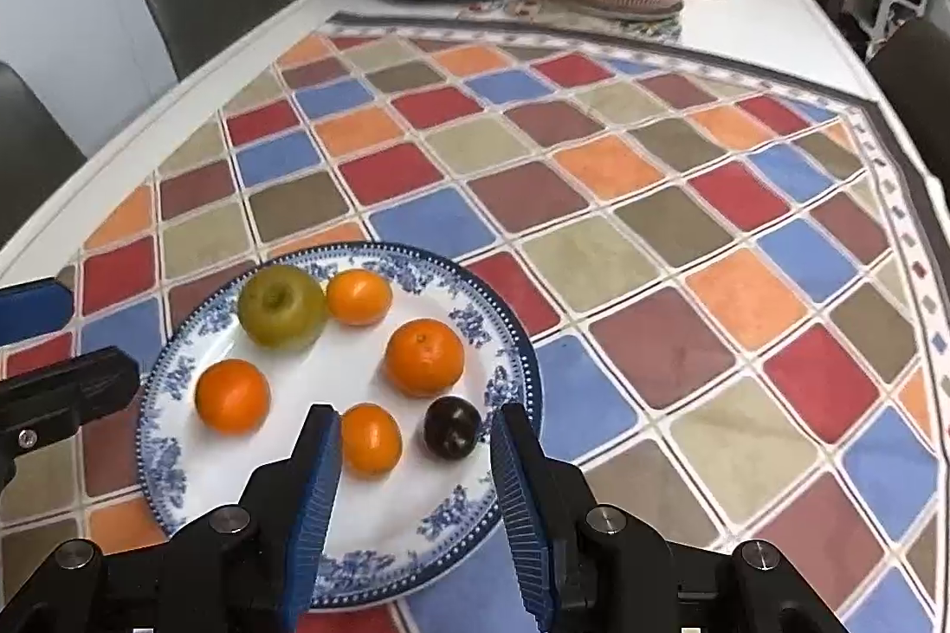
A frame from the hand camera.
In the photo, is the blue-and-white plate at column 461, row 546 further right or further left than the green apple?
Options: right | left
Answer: right
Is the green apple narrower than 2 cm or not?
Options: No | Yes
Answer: No
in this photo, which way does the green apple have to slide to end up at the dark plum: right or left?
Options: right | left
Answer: right
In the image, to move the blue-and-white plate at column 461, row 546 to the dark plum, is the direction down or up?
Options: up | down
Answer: up
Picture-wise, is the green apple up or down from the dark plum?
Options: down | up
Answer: up
